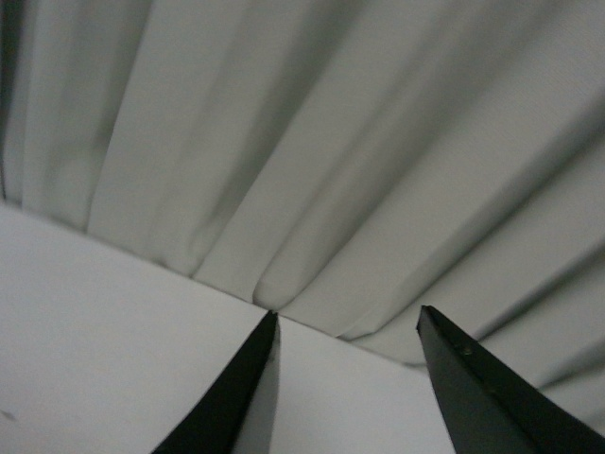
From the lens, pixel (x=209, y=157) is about 0.366 metres away.
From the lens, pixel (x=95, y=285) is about 0.418 metres away.
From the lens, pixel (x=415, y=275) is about 0.399 metres away.
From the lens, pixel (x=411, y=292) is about 0.423 metres away.
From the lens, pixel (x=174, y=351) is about 0.422 metres away.
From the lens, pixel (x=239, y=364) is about 0.076 metres away.
